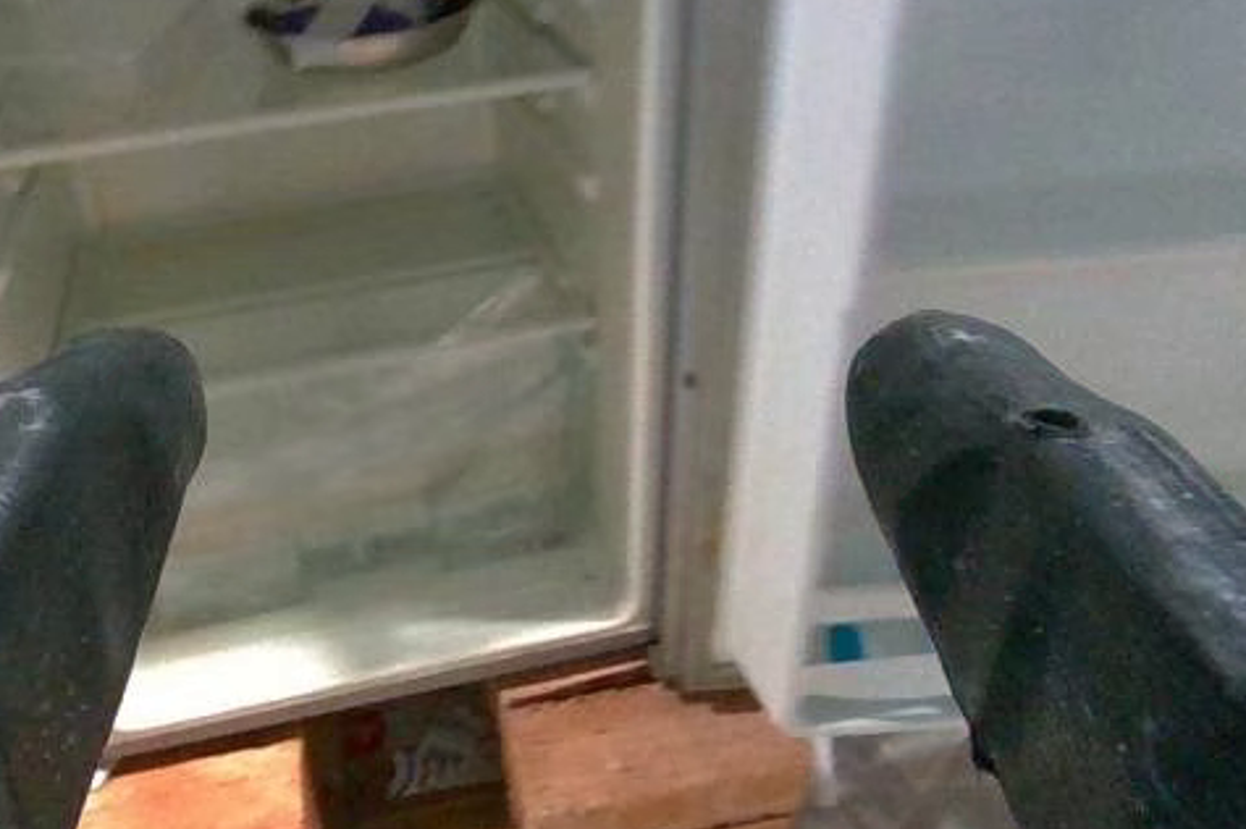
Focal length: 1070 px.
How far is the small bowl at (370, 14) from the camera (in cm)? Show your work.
Actual size ~ 15.3 cm
Edges: (245, 19), (473, 11)
Size in the image = sqrt((473 - 245)**2 + (19 - 11)**2) = 228 px
Distance from the camera = focal length * actual size / size in the image = 1070 * 15.3 / 228 = 71.8 cm
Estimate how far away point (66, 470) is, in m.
0.072
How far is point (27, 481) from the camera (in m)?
0.068
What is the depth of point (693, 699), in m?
0.826
